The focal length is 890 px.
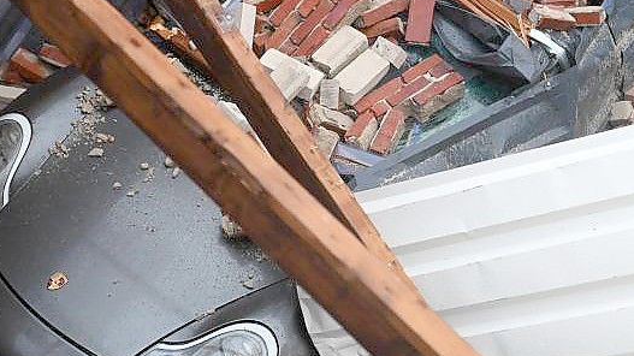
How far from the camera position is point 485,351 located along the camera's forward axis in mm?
2335

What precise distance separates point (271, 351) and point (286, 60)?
125 centimetres

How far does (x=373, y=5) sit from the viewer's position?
366 cm

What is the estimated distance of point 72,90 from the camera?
10.1 ft

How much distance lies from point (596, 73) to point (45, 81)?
209 cm

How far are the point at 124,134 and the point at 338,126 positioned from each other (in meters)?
0.80

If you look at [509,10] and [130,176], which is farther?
[509,10]

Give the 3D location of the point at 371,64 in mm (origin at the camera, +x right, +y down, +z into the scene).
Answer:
(210, -441, 3443)

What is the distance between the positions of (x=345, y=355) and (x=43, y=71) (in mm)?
2279

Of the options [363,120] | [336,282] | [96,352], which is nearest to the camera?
[336,282]

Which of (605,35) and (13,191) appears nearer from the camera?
(13,191)

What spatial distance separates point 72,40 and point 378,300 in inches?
31.3

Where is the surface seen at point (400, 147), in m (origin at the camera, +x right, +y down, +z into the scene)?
(0.31, -0.11, 3.30)

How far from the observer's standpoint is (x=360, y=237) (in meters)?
2.38

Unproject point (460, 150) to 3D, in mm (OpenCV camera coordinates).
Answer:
(500, -95, 3110)

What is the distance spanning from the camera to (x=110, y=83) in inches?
67.8

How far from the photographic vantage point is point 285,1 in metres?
3.69

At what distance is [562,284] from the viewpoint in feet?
7.47

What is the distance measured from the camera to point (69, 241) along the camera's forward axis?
8.79ft

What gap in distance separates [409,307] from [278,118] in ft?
3.83

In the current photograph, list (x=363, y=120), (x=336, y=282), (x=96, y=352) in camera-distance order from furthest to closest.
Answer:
(x=363, y=120) > (x=96, y=352) > (x=336, y=282)

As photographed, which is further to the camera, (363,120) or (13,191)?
(363,120)

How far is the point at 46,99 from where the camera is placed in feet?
10.00
